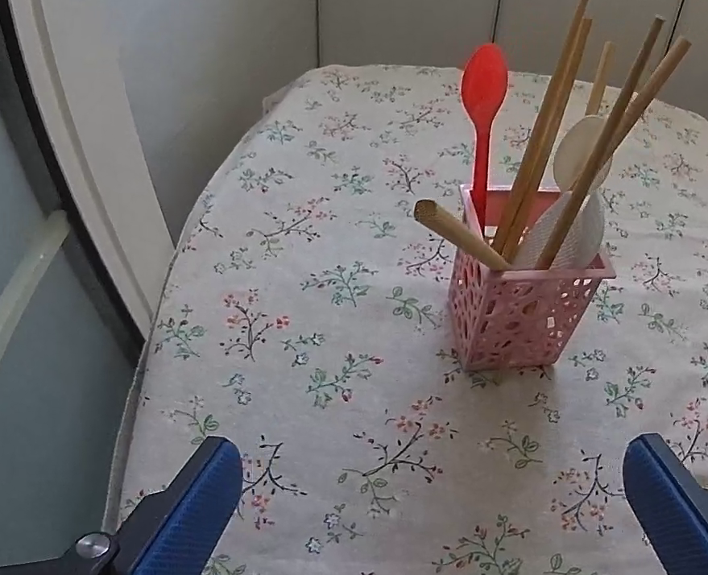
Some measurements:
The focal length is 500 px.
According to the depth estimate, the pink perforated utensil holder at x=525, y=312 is 28.0cm from the camera.
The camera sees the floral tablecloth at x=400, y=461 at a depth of 28.7cm.
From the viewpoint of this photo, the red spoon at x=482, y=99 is 26.1cm away.
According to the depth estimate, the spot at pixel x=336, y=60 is 111.2cm from the camera.
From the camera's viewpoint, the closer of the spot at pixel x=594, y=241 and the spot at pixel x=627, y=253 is the spot at pixel x=594, y=241.
